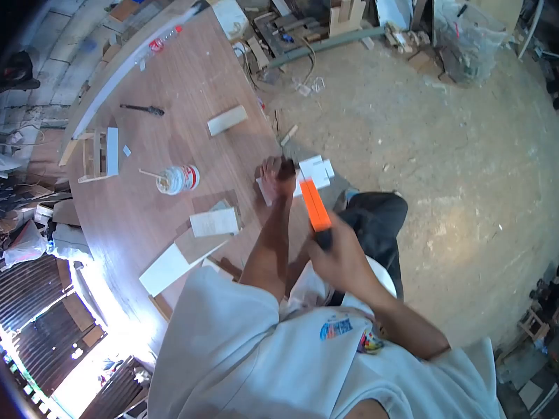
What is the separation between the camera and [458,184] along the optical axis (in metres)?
1.132

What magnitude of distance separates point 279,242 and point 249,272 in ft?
0.345

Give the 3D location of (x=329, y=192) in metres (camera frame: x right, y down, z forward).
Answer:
(0.309, -0.104, 1.314)

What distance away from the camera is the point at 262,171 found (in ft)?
1.866

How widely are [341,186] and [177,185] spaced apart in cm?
102.7

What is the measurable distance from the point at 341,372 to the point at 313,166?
47.5 cm

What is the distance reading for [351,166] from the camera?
129.4cm

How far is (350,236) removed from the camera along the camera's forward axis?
0.842 feet

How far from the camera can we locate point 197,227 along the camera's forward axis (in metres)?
0.612

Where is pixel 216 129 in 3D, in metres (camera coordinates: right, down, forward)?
(-0.190, -0.235, 0.586)

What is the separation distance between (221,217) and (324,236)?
15.27 inches

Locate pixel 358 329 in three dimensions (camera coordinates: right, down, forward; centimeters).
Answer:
(10.4, 16.1, 24.2)

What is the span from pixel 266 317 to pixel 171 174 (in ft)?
1.500

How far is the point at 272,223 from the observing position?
17.41 inches

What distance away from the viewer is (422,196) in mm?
1209

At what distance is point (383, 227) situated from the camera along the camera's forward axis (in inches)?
18.98

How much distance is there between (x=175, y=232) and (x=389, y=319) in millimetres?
710

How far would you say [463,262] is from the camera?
4.017ft
